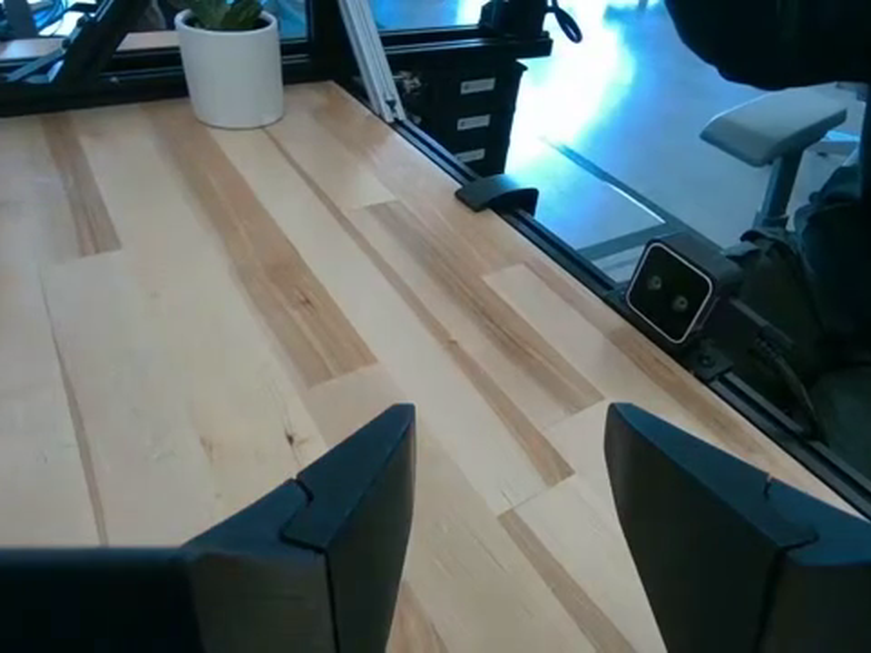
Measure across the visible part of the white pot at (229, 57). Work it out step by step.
Physical span ≈ 7.5 cm
Edge pixels: (185, 71), (279, 65)
Apparent span = √((279 − 185)² + (71 − 65)²) = 94 px
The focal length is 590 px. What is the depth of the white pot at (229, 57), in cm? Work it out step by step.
Distance from the camera = focal length × physical span ÷ apparent span = 590 × 7.5 ÷ 94 = 47.1 cm
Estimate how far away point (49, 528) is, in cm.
22.1
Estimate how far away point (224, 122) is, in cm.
48.9
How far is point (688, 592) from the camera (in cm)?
7.7
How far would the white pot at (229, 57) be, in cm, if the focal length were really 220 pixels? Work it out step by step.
Distance from the camera = focal length × physical span ÷ apparent span = 220 × 7.5 ÷ 94 = 17.6 cm
